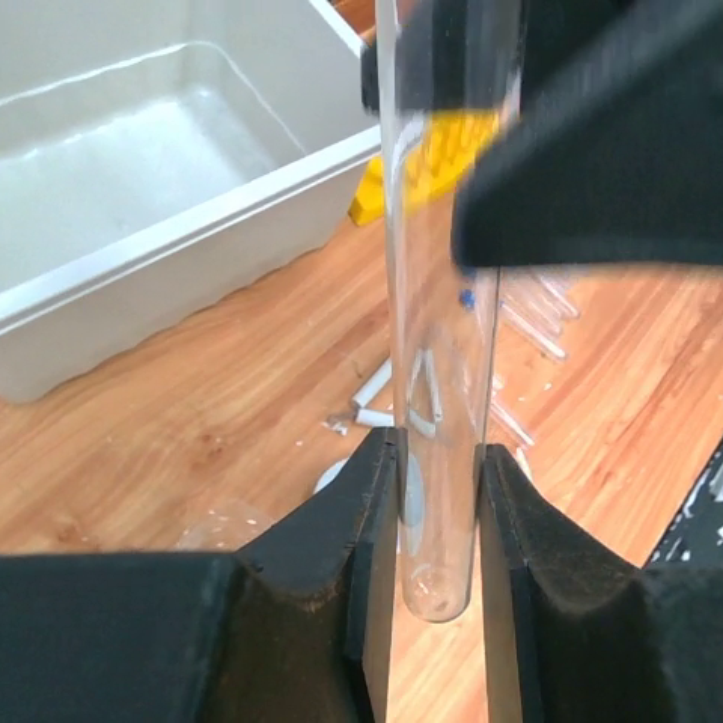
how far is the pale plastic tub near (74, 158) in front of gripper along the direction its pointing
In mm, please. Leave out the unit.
318
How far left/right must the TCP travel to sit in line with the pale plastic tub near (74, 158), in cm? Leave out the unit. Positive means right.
-26.5
